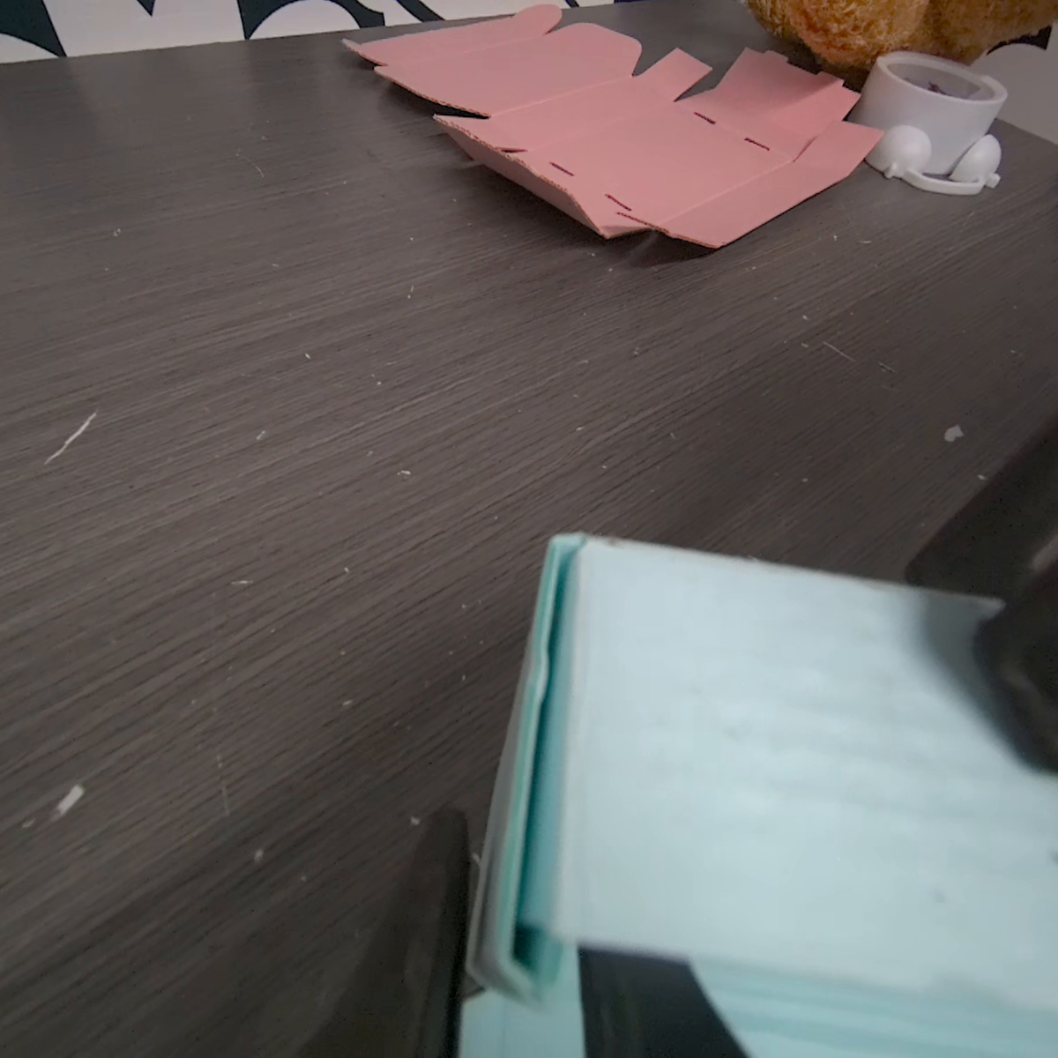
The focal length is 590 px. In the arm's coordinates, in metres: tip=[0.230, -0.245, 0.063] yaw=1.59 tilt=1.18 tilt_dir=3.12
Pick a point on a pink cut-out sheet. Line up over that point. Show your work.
Pink cut-out sheet: at (639, 160)
Going straight down, the gripper lands at: (512, 846)
Error right in the picture ≈ 0.084 m
Error up in the picture ≈ 0.366 m
Picture right, in the arm's axes = (cos(yaw), sin(yaw)) = (cos(1.59), sin(1.59)) = (-0.019, 1.000)
Picture up, in the arm's axes = (-sin(yaw), cos(yaw)) = (-1.000, -0.019)
Move = error right × picture right + error up × picture up = 0.084 × (-0.019, 1.000) + 0.366 × (-1.000, -0.019) = (-0.368, 0.077) m
Target = tip + move = (0.230, -0.245) + (-0.368, 0.077) = (-0.138, -0.168) m
Length of the move = √((-0.368)² + 0.077²) = 0.376 m
Lined up already (within 0.02 m)? 0.376 ≥ 0.02, so no
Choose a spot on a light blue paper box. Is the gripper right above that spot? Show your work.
Light blue paper box: at (769, 806)
Going straight down, the gripper lands at: (512, 846)
Error right in the picture ≈ 0.020 m
Error up in the picture ≈ -0.007 m (as if seen from straight overhead; perspective puts the point's pixel above the landing spot)
Picture right, in the arm's axes = (cos(yaw), sin(yaw)) = (cos(1.59), sin(1.59)) = (-0.019, 1.000)
Picture up, in the arm's axes = (-sin(yaw), cos(yaw)) = (-1.000, -0.019)
Move = error right × picture right + error up × picture up = 0.020 × (-0.019, 1.000) + (-0.007) × (-1.000, -0.019) = (0.007, 0.020) m
Target = tip + move = (0.230, -0.245) + (0.007, 0.020) = (0.237, -0.225) m
Length of the move = √(0.007² + 0.020²) = 0.021 m
Lined up (within 0.02 m)? 0.021 ≥ 0.02, so no
